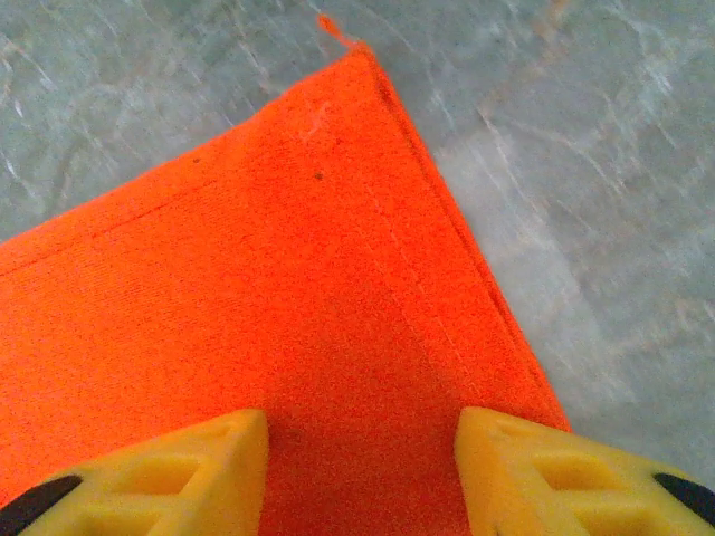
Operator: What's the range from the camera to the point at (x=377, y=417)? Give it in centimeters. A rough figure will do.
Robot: 9 cm.
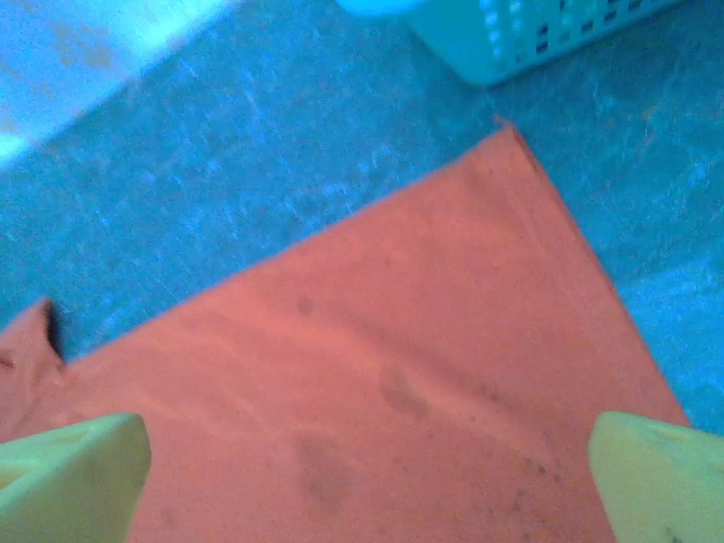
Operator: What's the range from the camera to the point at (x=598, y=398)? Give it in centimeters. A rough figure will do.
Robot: 19 cm.
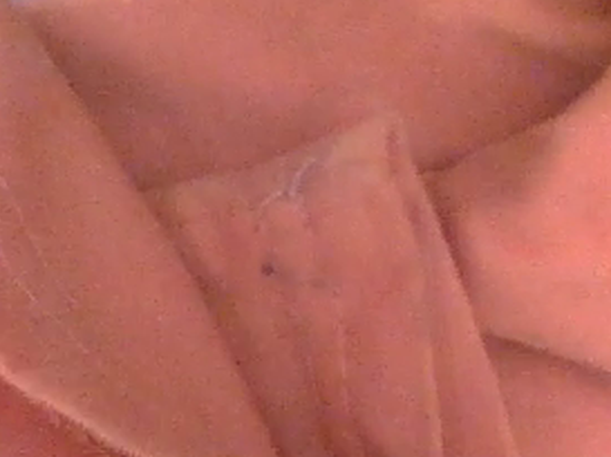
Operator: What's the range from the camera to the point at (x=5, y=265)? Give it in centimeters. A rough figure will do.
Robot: 9 cm.
